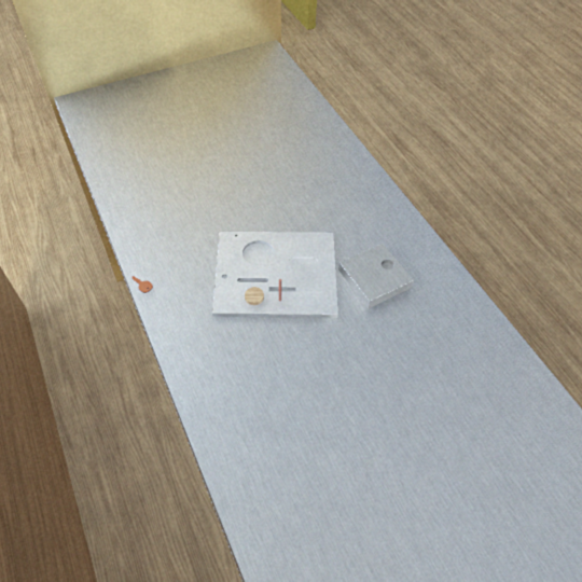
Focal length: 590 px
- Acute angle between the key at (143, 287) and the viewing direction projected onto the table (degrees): 51 degrees
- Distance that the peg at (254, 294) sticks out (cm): 0.8 centimeters
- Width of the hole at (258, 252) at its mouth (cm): 5.4 centimeters
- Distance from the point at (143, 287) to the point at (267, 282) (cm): 20.2 centimeters
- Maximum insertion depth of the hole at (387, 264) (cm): 0.9 centimeters
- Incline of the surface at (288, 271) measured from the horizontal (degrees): 0 degrees
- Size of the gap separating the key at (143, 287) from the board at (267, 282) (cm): 10.2 centimeters
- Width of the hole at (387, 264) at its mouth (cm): 2.2 centimeters
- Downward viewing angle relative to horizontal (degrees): 54 degrees
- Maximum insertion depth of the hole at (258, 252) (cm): 0.7 centimeters
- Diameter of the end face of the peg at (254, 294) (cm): 3.1 centimeters
